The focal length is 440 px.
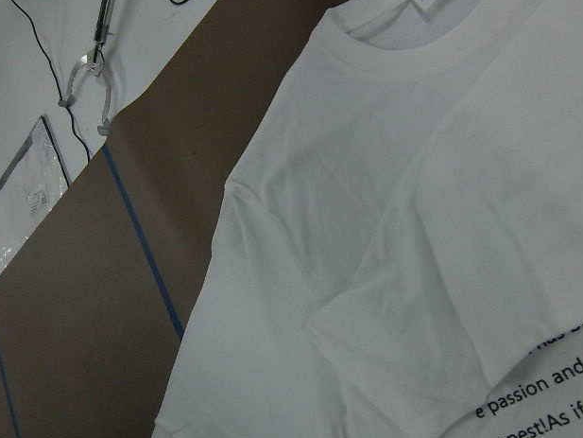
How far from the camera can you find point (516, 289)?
295 mm

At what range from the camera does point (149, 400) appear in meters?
0.50

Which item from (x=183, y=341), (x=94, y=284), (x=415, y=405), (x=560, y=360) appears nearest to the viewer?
(x=560, y=360)

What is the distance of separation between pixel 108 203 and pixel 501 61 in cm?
46.5

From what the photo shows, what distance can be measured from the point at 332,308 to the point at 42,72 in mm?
811

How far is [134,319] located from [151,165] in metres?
0.18

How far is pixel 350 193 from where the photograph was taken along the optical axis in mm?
370

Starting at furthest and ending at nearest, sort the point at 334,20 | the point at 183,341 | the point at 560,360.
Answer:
1. the point at 183,341
2. the point at 334,20
3. the point at 560,360

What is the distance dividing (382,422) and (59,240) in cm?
50.0

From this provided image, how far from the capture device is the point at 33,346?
2.113 ft

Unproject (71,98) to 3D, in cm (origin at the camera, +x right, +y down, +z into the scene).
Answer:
(-40.3, -22.0, 80.2)

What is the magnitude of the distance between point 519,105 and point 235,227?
10.55 inches

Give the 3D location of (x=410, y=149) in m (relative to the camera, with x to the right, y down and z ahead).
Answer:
(0.093, -0.054, 0.342)

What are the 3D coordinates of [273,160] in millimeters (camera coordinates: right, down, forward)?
(-17, -56, 415)

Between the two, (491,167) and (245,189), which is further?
(245,189)

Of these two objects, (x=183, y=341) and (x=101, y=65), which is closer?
(x=183, y=341)

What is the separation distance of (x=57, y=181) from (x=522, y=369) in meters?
0.80

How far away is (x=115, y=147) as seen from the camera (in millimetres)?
553

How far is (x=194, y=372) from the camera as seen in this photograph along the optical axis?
1.511 ft

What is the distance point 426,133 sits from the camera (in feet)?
1.10

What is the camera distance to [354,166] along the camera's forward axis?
369 millimetres

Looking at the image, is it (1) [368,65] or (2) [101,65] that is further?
(2) [101,65]

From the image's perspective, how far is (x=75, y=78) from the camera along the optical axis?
2.619ft
